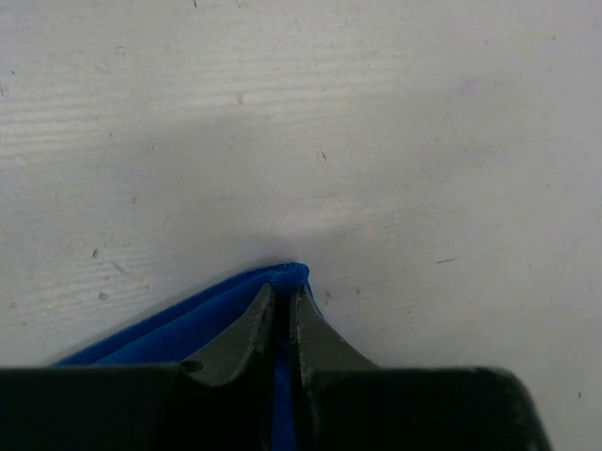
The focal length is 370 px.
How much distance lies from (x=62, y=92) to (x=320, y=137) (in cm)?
9.8

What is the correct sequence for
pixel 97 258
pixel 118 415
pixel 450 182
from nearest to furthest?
1. pixel 118 415
2. pixel 97 258
3. pixel 450 182

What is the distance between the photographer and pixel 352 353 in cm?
8.0

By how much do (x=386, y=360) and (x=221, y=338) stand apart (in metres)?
0.123

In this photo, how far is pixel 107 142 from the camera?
5.46 inches

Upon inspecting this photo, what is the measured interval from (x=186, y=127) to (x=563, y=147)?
7.13 inches

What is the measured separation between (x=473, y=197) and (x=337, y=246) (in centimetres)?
7.2

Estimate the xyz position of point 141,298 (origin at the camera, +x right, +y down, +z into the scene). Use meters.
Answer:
(-0.070, 0.030, 0.155)

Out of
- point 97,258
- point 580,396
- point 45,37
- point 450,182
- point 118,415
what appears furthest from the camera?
point 580,396

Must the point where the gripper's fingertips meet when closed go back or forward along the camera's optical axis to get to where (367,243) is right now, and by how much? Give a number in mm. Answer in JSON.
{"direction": "forward", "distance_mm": 23}

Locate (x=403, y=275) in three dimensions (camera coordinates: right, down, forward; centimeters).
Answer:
(4.7, 2.3, 18.0)

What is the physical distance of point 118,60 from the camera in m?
0.133

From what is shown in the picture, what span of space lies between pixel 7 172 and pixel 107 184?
0.112 feet

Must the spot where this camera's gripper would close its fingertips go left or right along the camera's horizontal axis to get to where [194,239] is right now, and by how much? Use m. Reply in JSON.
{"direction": "left", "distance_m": 0.039}

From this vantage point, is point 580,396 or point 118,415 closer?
point 118,415

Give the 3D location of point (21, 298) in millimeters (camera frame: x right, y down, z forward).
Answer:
(-114, 28, 145)

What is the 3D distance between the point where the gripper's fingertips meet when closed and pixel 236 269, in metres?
0.027

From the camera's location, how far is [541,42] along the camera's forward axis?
0.167 metres

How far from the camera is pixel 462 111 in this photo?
0.546 ft

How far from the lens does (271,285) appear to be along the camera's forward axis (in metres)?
0.144

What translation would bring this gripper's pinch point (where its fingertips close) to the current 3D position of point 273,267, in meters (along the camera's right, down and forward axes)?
(-0.007, -0.007, 0.015)

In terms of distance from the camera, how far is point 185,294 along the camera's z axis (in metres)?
0.159

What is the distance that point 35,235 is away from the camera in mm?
141

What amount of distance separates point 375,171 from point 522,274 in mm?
104

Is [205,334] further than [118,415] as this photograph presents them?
Yes

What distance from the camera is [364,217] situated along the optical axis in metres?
0.168

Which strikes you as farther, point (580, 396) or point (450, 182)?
point (580, 396)
